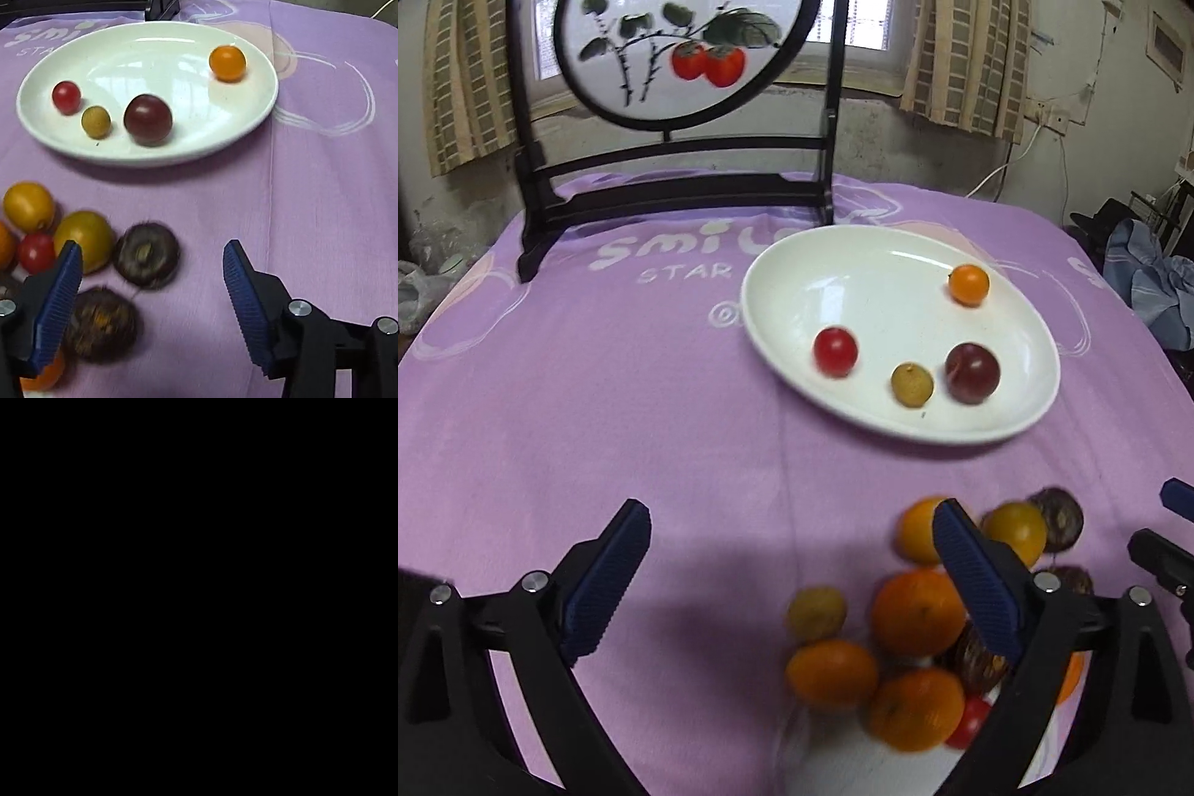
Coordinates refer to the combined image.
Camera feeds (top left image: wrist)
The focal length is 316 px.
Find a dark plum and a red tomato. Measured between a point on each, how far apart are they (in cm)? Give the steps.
Dark plum: pixel (148, 119), depth: about 24.1 cm
Red tomato: pixel (66, 97), depth: about 28.7 cm
Difference in the image plane: about 8.4 cm
Depth difference = 28.7 - 24.1 = 4.6 cm
Distance = sqrt(difference in the image plane^2 + depth difference^2) = sqrt(8.4^2 + 4.6^2) = 9.6 cm
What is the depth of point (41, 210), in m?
0.198
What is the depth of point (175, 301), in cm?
17.6
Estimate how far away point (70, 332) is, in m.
0.148
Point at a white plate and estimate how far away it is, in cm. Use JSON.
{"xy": [208, 117], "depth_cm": 28.3}
